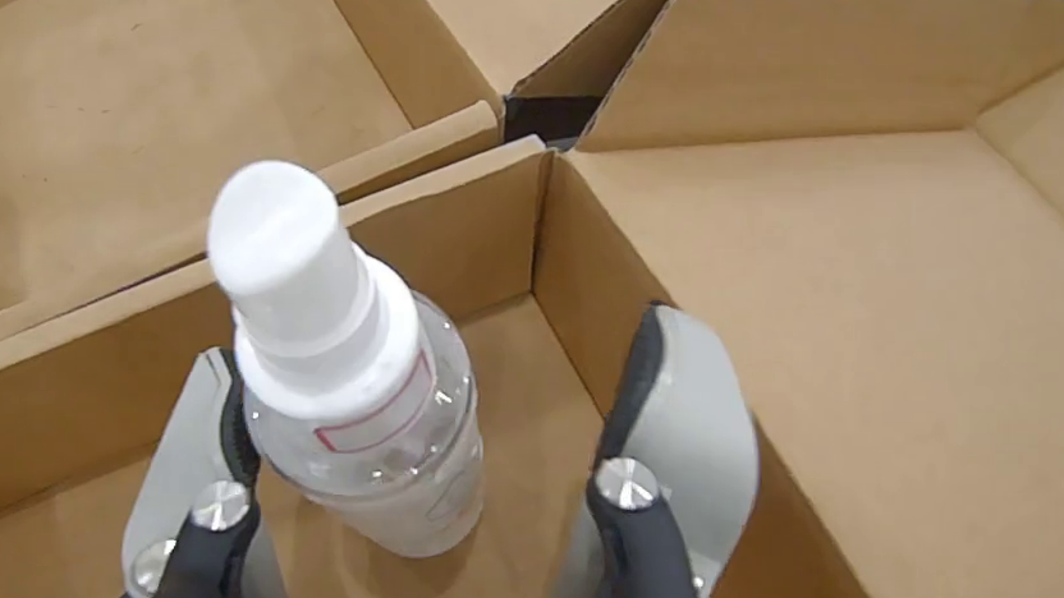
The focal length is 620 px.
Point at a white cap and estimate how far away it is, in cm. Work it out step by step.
Position in the image: (326, 327)
Endpoints: (217, 197), (380, 402)
Apparent span = sqrt((380 - 217)^2 + (402 - 197)^2) = 262 px
Physical span: about 3.1 cm
Depth = focal length * physical span / apparent span = 620 * 3.1 / 262 = 7.3 cm
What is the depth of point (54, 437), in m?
0.177
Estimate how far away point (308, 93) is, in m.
0.267
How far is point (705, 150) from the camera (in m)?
0.172
